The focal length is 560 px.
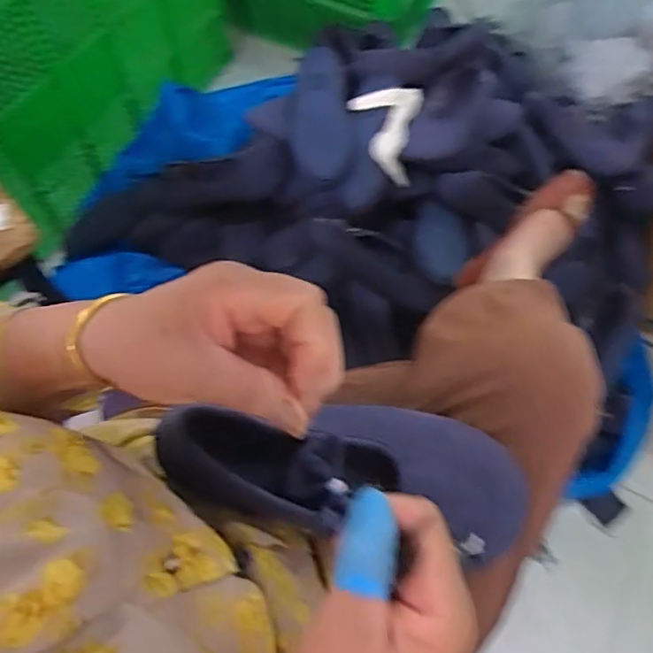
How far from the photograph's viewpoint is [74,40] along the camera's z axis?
0.995 metres

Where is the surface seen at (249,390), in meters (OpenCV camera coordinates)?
(-0.036, 0.030, 0.262)

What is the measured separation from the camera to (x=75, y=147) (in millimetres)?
1114

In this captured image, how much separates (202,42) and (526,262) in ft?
3.240

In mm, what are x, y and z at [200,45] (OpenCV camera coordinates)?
(-300, -669, 1340)

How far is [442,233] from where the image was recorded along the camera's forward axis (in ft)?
3.088

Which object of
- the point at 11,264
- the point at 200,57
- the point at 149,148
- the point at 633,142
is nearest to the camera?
the point at 11,264

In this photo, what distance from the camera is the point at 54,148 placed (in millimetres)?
1071

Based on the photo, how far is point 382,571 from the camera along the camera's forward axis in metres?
0.220

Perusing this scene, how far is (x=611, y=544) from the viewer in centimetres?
95.2

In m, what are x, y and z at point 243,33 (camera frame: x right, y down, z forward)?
(-0.211, -0.749, 1.437)

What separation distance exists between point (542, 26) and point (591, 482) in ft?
3.476

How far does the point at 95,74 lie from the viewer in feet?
3.541

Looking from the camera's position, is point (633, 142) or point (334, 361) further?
point (633, 142)

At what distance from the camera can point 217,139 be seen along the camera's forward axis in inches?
48.59

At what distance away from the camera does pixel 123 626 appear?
239 mm

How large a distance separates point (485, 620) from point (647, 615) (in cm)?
68.8

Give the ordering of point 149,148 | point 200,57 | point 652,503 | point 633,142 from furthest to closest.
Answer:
point 200,57 → point 149,148 → point 633,142 → point 652,503

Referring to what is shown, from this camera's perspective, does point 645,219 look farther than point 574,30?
No

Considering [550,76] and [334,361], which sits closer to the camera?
[334,361]

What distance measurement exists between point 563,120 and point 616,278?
1.154ft

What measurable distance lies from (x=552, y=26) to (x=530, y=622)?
1263 millimetres

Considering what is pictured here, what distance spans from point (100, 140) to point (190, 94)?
0.785ft
